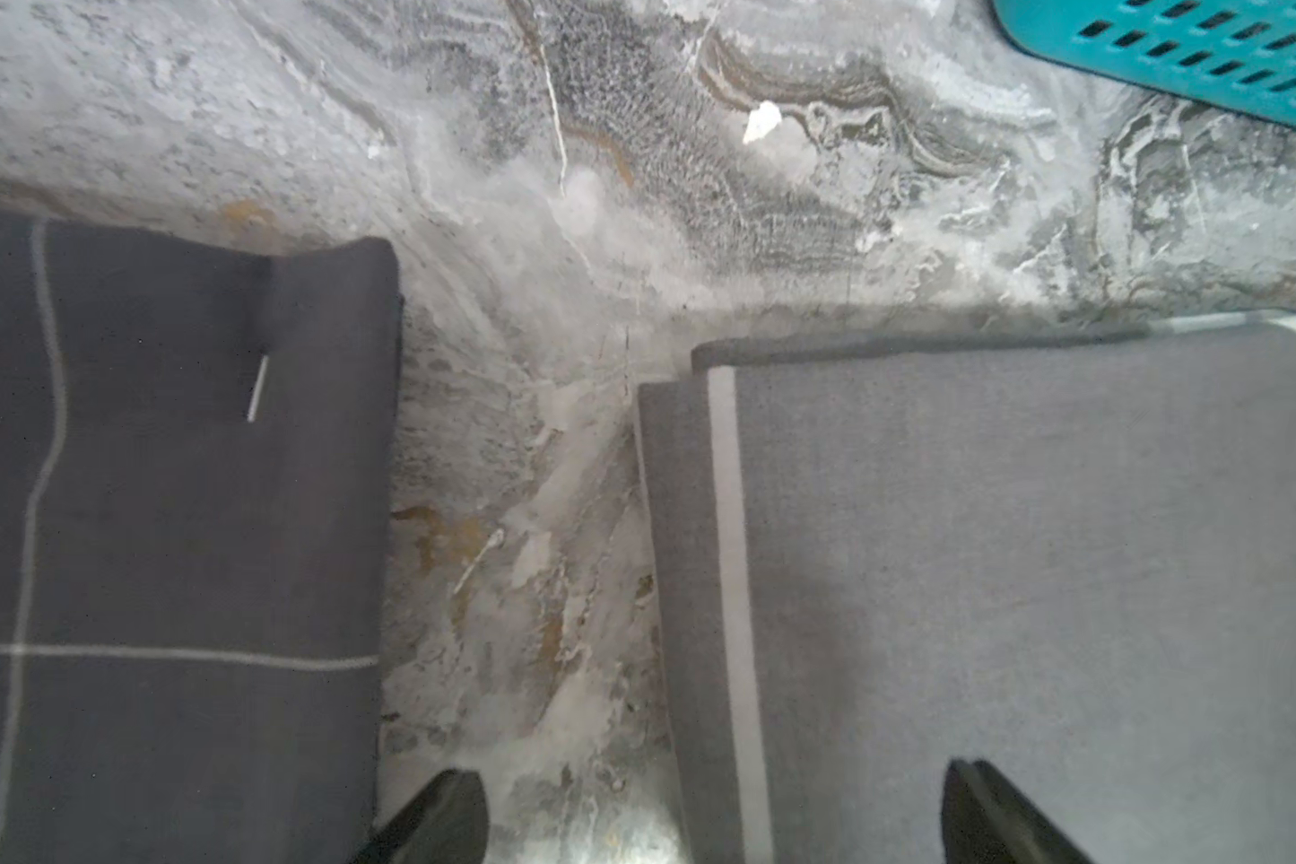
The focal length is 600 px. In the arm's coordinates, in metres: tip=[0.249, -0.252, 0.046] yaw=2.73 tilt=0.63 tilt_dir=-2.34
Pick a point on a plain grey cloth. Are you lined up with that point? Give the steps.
Plain grey cloth: at (1097, 563)
Where the gripper would land if lowered straight down: (690, 732)
Error right in the picture ~ 0.090 m
Error up in the picture ~ 0.028 m
Picture right, in the arm's axes = (cos(yaw), sin(yaw)) = (cos(2.73), sin(2.73)) = (-0.916, 0.400)
Picture up, in the arm's axes = (-sin(yaw), cos(yaw)) = (-0.400, -0.916)
Move = error right * picture right + error up * picture up = 0.090 * (-0.916, 0.400) + 0.028 * (-0.400, -0.916) = (-0.094, 0.010) m
Goal = tip + move = (0.249, -0.252) + (-0.094, 0.010) = (0.155, -0.242) m
Distance to move = sqrt((-0.094)**2 + 0.010**2) = 0.095 m
Lined up (within 0.02 m)? 0.095 >= 0.02, so no
